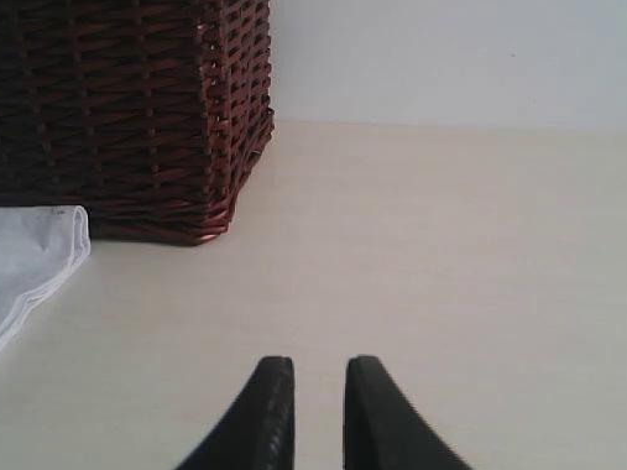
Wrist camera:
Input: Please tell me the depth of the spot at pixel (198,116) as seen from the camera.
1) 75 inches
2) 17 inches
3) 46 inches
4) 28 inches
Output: 2)
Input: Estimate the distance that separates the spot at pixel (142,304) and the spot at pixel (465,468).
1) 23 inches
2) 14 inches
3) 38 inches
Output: 2)
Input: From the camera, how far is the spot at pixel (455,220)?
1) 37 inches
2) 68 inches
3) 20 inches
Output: 3)
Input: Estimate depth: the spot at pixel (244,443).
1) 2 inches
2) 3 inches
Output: 2)
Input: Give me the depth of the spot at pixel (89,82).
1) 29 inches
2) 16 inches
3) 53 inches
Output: 2)
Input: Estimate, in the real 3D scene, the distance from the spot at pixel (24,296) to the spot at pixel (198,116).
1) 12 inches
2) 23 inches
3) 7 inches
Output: 3)
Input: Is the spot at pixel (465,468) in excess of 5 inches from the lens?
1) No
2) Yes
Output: 1)
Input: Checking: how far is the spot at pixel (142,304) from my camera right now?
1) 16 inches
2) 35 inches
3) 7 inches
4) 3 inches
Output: 1)
